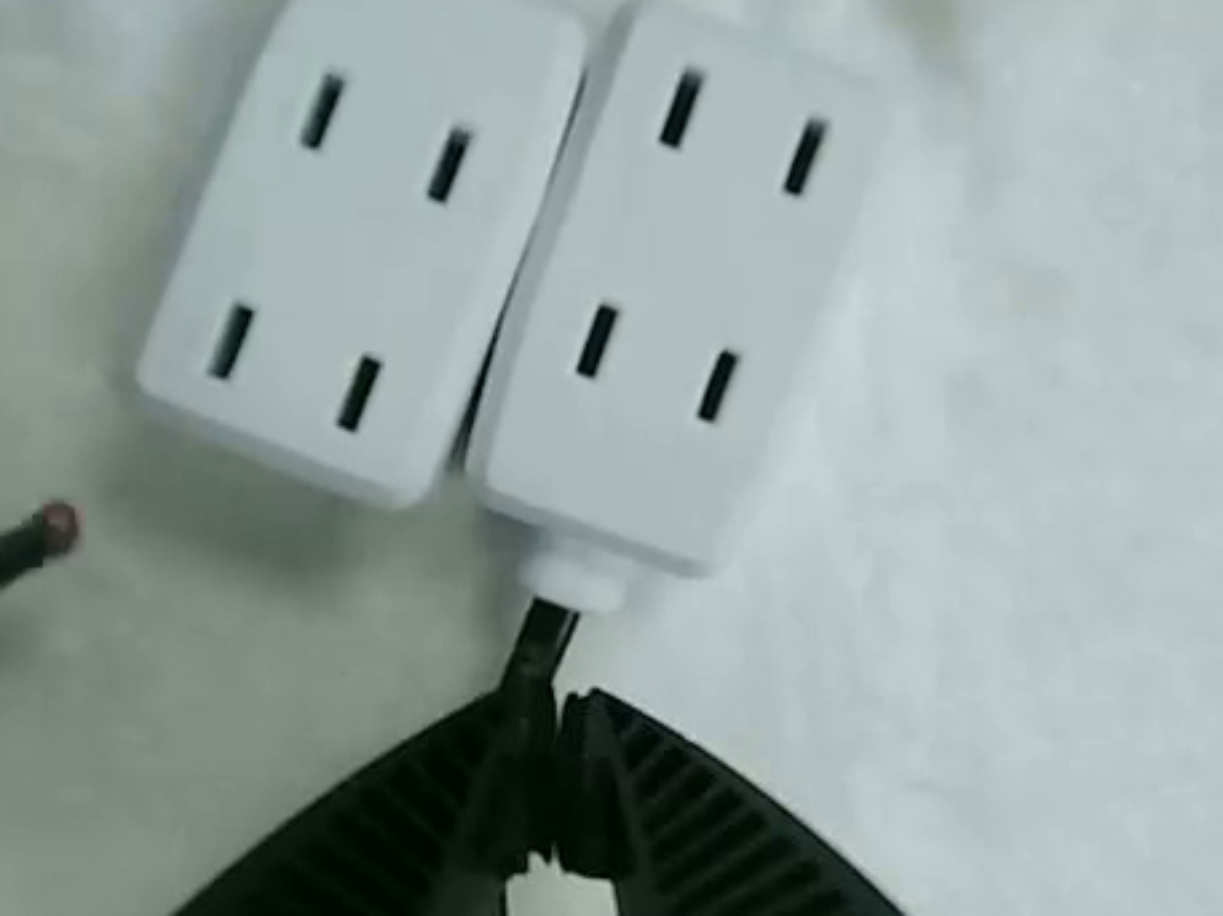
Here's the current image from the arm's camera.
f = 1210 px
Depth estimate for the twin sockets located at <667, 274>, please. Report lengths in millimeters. Close to 111 mm.
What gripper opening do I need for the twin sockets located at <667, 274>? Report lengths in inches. Approximately 1.1 in.
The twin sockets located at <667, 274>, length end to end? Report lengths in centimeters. Somewhere around 4.7 cm.
